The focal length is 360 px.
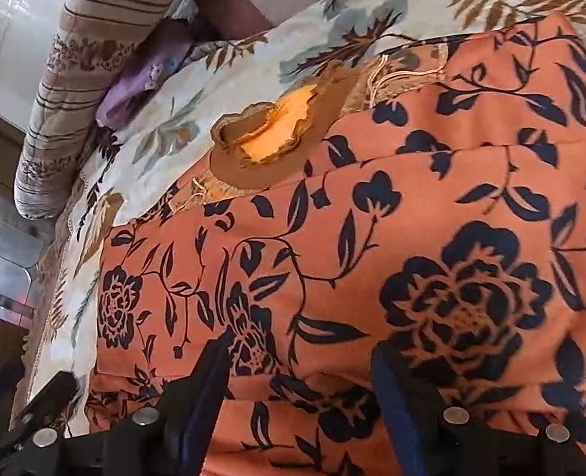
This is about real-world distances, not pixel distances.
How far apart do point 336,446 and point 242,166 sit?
229mm

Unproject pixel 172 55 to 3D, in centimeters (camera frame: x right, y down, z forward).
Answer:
(-18.5, -28.3, 47.6)

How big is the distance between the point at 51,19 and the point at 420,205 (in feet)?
3.43

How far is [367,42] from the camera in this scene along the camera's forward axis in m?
0.29

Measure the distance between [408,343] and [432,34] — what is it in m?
0.25

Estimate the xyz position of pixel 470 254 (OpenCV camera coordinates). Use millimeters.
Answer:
(78, 7, 143)

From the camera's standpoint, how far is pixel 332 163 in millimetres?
210

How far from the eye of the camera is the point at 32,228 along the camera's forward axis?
3.016 ft

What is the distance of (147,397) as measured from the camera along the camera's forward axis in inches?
9.78

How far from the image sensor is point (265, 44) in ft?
1.34

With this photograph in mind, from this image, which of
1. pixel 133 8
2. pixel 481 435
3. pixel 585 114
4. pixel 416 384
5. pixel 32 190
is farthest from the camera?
pixel 32 190

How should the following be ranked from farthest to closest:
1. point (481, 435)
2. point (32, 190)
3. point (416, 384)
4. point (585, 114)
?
1. point (32, 190)
2. point (585, 114)
3. point (416, 384)
4. point (481, 435)

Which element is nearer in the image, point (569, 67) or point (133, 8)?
point (569, 67)

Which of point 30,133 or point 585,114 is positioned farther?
point 30,133

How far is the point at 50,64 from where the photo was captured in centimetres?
36.7

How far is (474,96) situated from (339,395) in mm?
183

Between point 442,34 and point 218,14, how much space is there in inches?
14.30

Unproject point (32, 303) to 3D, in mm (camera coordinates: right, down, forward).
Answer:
(-802, 191, 869)

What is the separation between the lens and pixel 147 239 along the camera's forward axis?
1.038 ft

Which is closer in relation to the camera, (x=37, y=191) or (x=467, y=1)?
(x=467, y=1)

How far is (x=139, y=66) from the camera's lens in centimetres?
47.1

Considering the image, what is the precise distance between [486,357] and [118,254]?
1.062 ft

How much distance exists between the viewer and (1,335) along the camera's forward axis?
74.7 cm
